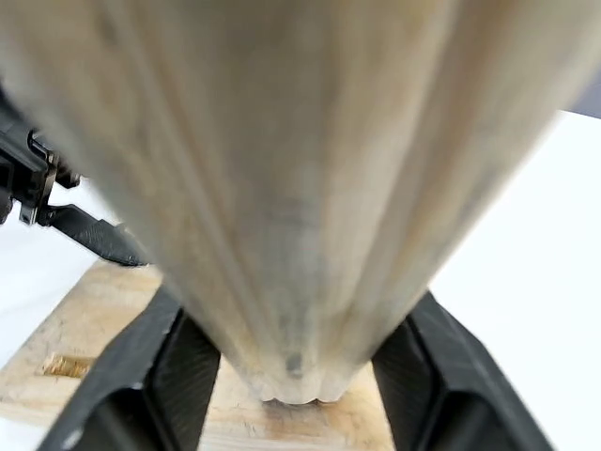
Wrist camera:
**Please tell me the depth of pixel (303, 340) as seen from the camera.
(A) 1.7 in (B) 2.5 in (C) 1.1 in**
B

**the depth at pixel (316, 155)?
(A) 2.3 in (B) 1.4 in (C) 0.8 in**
B

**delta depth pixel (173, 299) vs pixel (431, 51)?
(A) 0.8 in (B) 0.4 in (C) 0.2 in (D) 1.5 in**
D

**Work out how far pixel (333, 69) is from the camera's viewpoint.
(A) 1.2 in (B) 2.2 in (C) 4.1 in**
A

